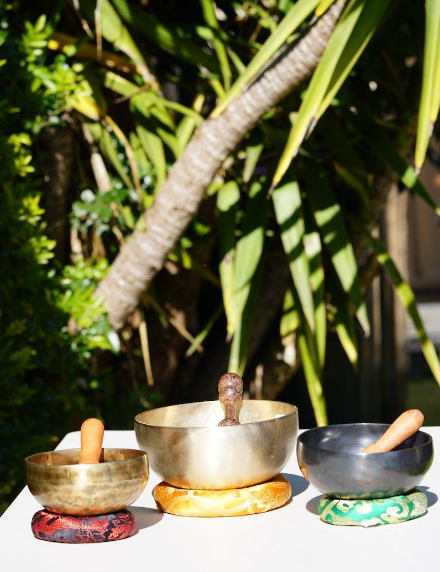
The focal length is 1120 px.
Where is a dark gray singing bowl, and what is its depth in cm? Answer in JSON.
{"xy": [359, 467], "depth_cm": 116.5}
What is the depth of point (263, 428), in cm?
120.4
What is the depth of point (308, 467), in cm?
119.7
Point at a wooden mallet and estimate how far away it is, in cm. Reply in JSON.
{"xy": [398, 432], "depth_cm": 120.5}
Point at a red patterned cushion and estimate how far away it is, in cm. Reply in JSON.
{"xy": [83, 527], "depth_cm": 116.4}
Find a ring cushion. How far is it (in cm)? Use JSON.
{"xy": [223, 499], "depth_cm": 122.2}
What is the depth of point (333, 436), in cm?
129.8
